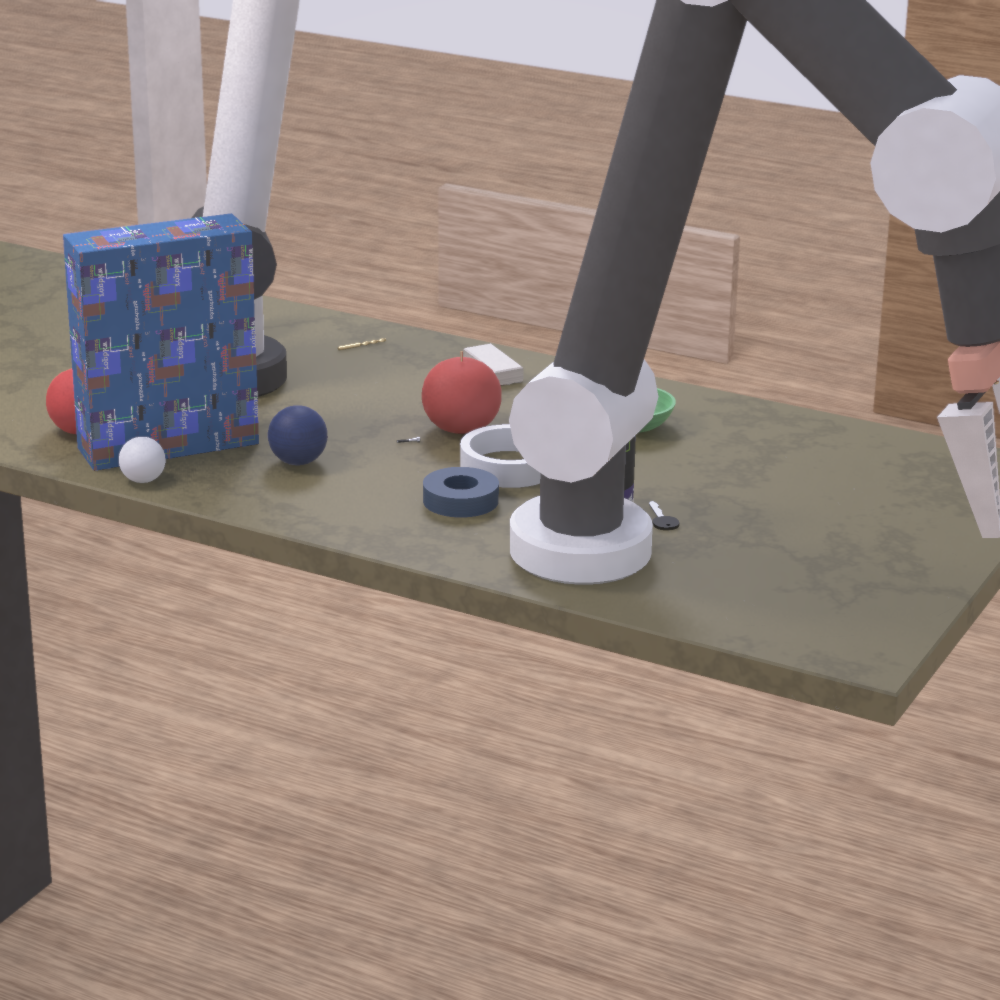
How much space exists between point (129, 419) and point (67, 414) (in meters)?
0.08

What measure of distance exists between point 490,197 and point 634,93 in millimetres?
3247

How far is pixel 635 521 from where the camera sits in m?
2.08

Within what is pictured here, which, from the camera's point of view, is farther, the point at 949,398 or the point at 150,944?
the point at 949,398

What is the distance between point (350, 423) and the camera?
2.36m

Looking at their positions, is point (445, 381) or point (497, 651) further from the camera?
point (497, 651)

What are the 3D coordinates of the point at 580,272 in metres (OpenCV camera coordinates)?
(0.066, -0.188, 1.970)

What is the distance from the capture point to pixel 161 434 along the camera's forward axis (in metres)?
2.26

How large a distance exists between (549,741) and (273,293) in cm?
201.9

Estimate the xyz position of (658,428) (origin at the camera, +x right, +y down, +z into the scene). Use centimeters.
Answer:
(15.6, -7.1, 235.6)

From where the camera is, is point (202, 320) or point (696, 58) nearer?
point (696, 58)

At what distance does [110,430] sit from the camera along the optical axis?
88.16 inches

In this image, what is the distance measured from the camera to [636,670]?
149.73 inches

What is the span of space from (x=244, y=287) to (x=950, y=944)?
1.46 m

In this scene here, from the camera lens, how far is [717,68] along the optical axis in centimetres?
185.3

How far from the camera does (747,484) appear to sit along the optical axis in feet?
7.34

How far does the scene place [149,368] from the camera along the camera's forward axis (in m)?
2.23
